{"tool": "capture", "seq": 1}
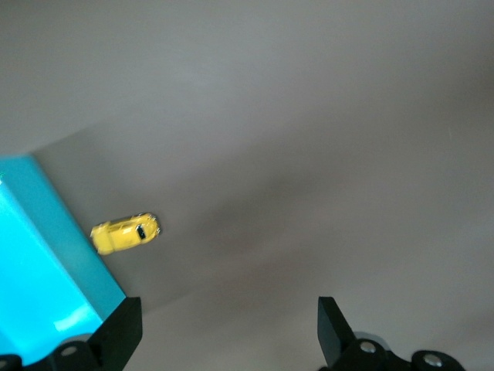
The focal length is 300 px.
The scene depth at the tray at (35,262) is 49 centimetres.
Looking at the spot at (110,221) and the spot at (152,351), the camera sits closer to the spot at (110,221).
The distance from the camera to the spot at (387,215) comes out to 53 centimetres.
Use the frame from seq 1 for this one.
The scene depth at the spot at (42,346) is 53 centimetres.
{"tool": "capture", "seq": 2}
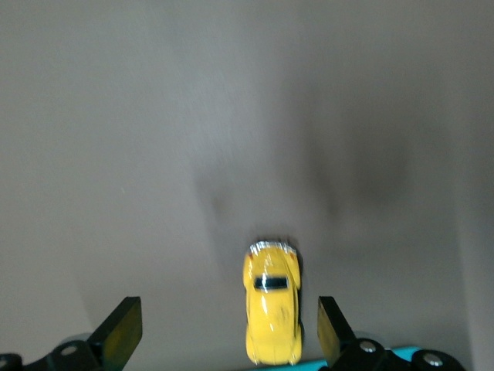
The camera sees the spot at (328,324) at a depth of 13 centimetres.
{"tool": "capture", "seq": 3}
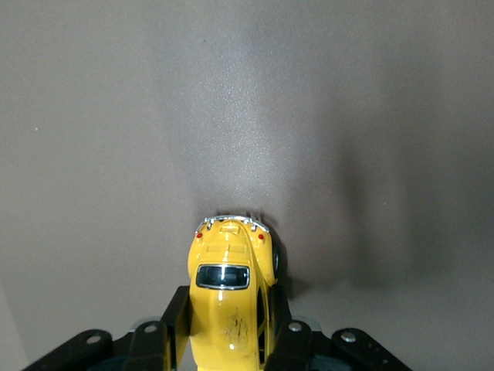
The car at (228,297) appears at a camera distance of 14 centimetres.
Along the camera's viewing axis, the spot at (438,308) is 14 centimetres out.
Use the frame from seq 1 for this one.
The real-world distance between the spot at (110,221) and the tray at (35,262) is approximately 15 centimetres.
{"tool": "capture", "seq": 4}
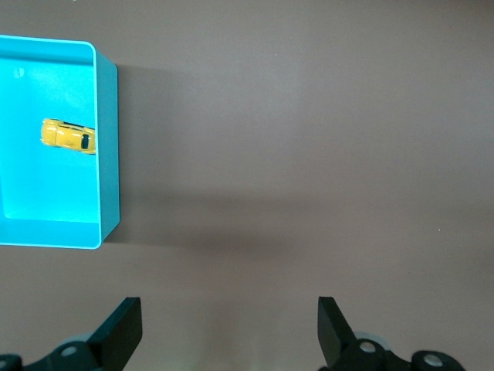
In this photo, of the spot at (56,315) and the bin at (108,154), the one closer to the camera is the bin at (108,154).
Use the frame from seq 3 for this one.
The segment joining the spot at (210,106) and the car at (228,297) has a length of 9 centimetres.
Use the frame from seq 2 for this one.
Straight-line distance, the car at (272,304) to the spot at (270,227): 6 centimetres.
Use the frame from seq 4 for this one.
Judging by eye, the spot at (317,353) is 65 centimetres from the camera.
